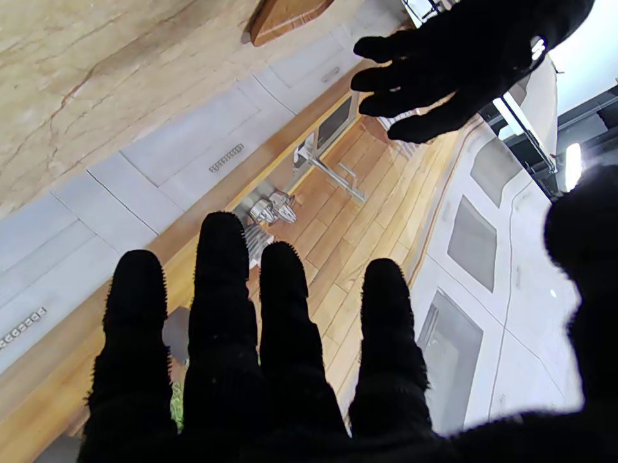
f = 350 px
So is the surface at (276, 36) further from the camera than 42 inches, would you say? Answer yes or no.
No
Which is farther from the spot the photo was taken from, the surface at (575, 125) or the surface at (375, 136)?
The surface at (575, 125)
Which is closer to where the photo was taken from, the surface at (453, 372) or the surface at (543, 121)?
The surface at (453, 372)
What's the distance to the surface at (138, 26) from the camera position?
10.4 inches
Where along the depth axis is the surface at (14, 228), counting from the camera?
14.0 inches
Length of the straight line joining the surface at (138, 26) and the surface at (543, 121)?
89.1 inches
